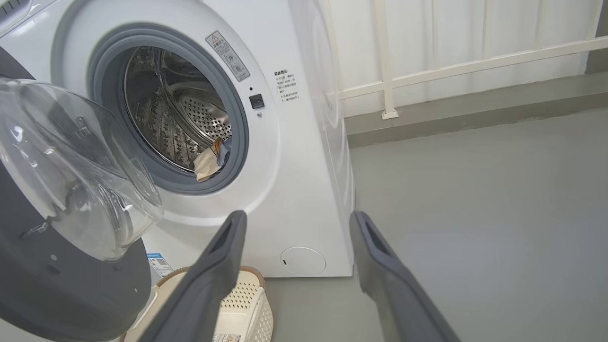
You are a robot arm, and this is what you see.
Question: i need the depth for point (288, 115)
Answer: 40.1cm from the camera.

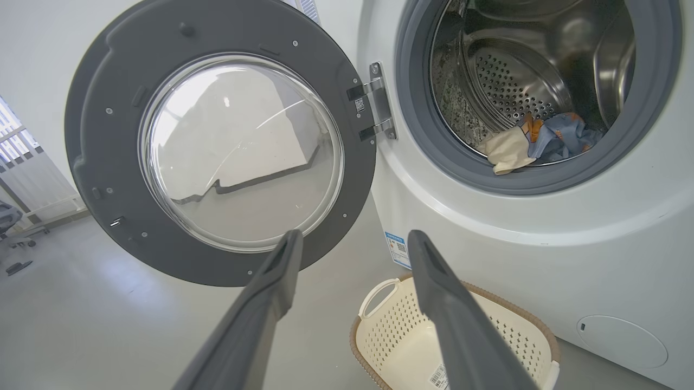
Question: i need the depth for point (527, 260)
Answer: 39.8cm from the camera.

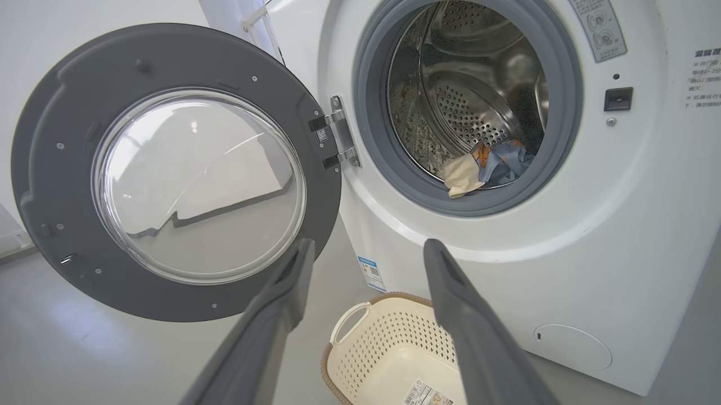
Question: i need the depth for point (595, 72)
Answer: 24.6cm from the camera.

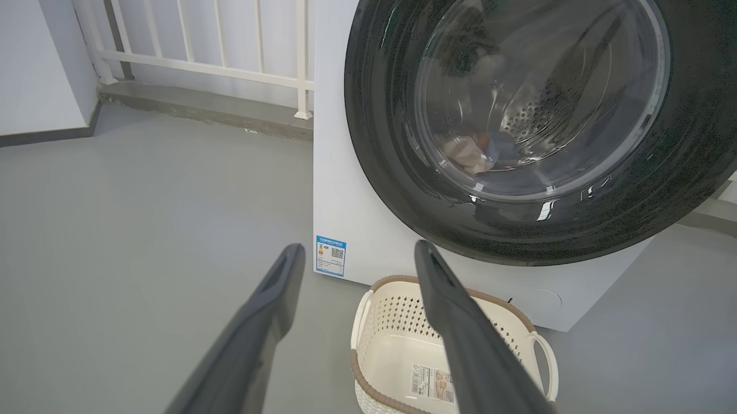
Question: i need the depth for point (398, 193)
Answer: 44.1cm from the camera.

